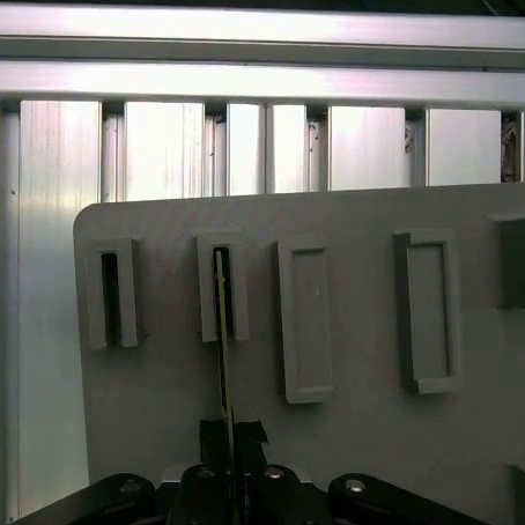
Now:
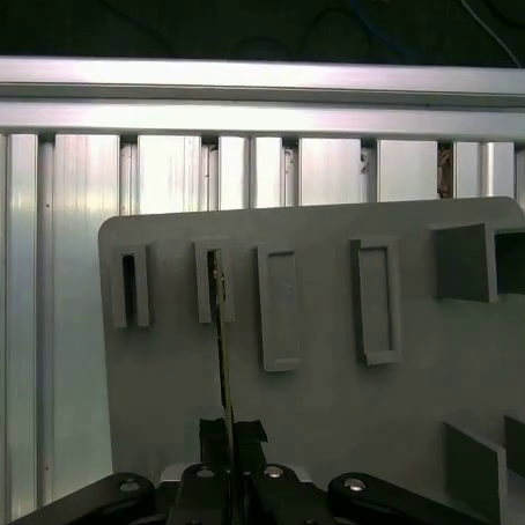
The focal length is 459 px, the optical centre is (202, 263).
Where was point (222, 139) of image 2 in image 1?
[231, 107]
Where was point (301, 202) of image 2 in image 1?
[330, 187]
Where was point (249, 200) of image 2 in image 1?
[265, 184]
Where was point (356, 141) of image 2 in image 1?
[400, 111]
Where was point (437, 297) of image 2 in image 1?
[503, 307]
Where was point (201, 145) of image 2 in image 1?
[205, 115]
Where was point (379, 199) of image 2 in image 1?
[428, 183]
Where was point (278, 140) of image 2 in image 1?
[301, 108]
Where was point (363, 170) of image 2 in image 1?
[407, 148]
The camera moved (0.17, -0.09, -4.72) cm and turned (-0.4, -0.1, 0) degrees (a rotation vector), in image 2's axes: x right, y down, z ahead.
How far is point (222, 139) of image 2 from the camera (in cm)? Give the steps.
Same point in image 1: (231, 107)
Lens distortion: small
Corrected for the turn = (231, 107) rotated by (0.4, 0.1, 0) degrees = (232, 103)
Shift in y = 103 - 139 = -36 px
Pixels from centre = 103 - 263 = -160 px
Depth = (focal length × move down - pixels from centre × move ahead) / shift = (459 × (-0.09) - (-160) × (-4.72)) / (-36) = (-41.31 - 755.2) / (-36) = -796.51 / (-36) = 22.1 cm
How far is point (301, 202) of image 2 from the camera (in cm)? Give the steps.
Same point in image 1: (330, 187)
Lens distortion: small
Corrected for the turn = (330, 187) rotated by (0.4, 0.1, 0) degrees = (331, 184)
Shift in x = 331 - 301 = 30 px
Pixels from centre = 331 - 202 = 129 px
Depth = (focal length × move right - pixels from centre × move ahead) / shift = (459 × 0.17 - 129 × (-4.72)) / 30 = (78.03 - (-608.88)) / 30 = 686.91 / 30 = 22.9 cm
